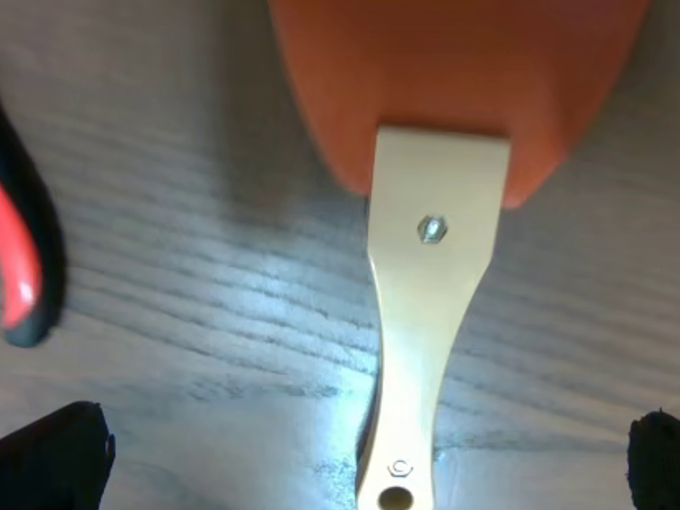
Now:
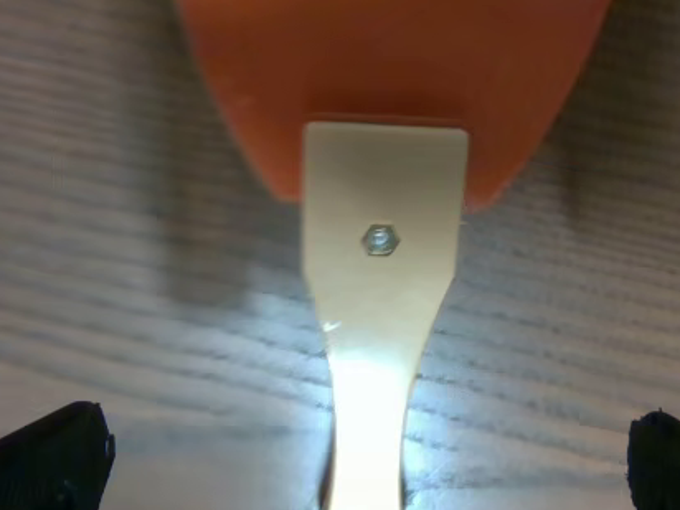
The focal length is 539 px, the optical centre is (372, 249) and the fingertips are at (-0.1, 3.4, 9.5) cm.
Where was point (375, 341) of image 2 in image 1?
[420, 318]
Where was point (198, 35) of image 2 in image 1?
[290, 40]
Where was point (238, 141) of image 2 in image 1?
[319, 140]
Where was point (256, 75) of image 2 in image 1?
[339, 86]
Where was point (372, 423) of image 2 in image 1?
[412, 388]
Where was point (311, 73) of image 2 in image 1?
[384, 88]
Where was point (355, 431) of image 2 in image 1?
[397, 395]
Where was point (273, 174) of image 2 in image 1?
[345, 169]
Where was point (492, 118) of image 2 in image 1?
[530, 129]
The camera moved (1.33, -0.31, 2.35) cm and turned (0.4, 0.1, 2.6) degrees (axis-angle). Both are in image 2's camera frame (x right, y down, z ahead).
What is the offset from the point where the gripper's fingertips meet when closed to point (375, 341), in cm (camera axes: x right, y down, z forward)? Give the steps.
Same point in image 1: (420, 318)
Lens distortion: small
With the camera's turn undone = (420, 318) rotated by (-0.4, -0.1, -2.6) degrees = (422, 320)
Parallax in x = 422 - 375 = 47 px
Pixels from centre = 422 - 372 = 50 px
Depth = (focal length · move right - pixels from centre · move ahead) / parallax = (539 · 1.33 - 50 · 2.35) / 47 = (716.87 - 117.5) / 47 = 599.37 / 47 = 12.8 cm
Right of the camera = (x - centre x) · depth / focal length = (375 - 372) · 12.8 / 539 = 0.1 cm
Down from the camera = (y - centre y) · depth / focal length = (341 - 249) · 12.8 / 539 = 2.2 cm
From the fingertips = (right, down, depth) - fingertips = (0.1, 2.2, 12.8) - (-0.1, 3.4, 9.5) = (0.2, -1.2, 3.3) cm
Between the fingers? no
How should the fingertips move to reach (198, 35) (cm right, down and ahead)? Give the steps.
Same point in image 1: (290, 40)
Lens distortion: small
With the camera's turn undone = (290, 40) rotated by (-0.4, -0.1, -2.6) degrees = (280, 48)
Parallax in x = 280 - 198 = 82 px
Pixels from centre = 280 - 372 = -92 px
Depth = (focal length · move right - pixels from centre · move ahead) / parallax = (539 · 1.33 - (-92) · 2.35) / 82 = (716.87 - (-216.2)) / 82 = 933.07 / 82 = 11.4 cm
Right of the camera = (x - centre x) · depth / focal length = (198 - 372) · 11.4 / 539 = -3.7 cm
Down from the camera = (y - centre y) · depth / focal length = (35 - 249) · 11.4 / 539 = -4.5 cm
From the fingertips = (right, down, depth) - fingertips = (-3.7, -4.5, 11.4) - (-0.1, 3.4, 9.5) = (-3.6, -7.9, 1.9) cm
Between the fingers? no
